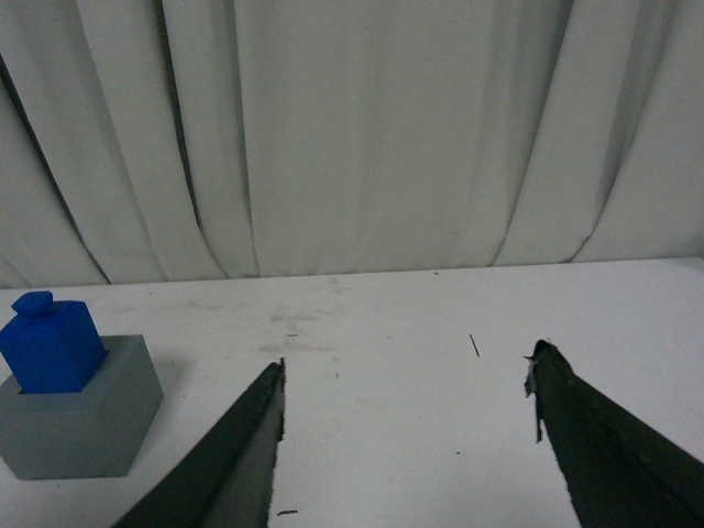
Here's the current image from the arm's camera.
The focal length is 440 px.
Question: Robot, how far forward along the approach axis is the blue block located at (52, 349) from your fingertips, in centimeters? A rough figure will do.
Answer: 17 centimeters

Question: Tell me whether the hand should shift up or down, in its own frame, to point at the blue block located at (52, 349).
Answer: down

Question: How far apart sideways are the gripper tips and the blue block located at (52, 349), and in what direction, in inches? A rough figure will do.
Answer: left 9 inches

